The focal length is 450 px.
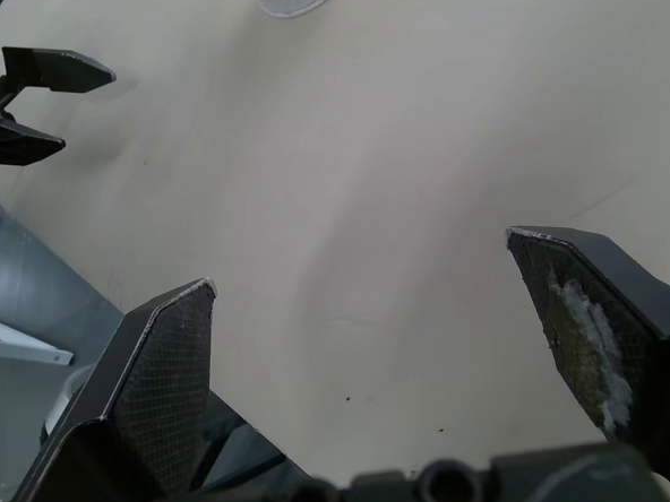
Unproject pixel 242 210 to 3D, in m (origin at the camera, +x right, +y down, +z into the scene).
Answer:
(-0.045, -0.020, 0.218)

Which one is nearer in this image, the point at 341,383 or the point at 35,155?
the point at 341,383

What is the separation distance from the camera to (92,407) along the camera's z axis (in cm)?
5.9

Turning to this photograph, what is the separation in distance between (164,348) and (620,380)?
2.83 inches

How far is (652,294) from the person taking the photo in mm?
65

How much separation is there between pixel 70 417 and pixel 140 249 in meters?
0.194

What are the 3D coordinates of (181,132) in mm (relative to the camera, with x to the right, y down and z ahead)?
(-91, -70, 261)

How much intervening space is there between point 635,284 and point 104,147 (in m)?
0.302

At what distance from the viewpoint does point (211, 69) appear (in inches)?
10.82

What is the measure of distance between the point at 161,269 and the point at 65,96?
20.4 cm

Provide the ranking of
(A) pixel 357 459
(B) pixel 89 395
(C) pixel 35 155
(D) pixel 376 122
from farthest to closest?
(C) pixel 35 155
(D) pixel 376 122
(A) pixel 357 459
(B) pixel 89 395

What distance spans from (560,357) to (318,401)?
4.02 inches

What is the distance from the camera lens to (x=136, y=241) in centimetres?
24.2

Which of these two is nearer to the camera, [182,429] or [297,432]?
[182,429]

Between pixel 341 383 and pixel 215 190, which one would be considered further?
pixel 215 190

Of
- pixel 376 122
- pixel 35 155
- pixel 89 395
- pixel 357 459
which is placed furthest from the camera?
pixel 35 155

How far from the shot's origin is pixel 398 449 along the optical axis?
149mm

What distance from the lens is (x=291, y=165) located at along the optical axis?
0.709 ft

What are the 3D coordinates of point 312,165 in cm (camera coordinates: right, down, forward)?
(-1.1, -4.0, 21.1)

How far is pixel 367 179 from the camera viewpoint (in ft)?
0.641

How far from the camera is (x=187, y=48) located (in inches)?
11.62

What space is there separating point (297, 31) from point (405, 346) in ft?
0.638

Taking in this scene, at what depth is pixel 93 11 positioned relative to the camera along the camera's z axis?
0.377 meters
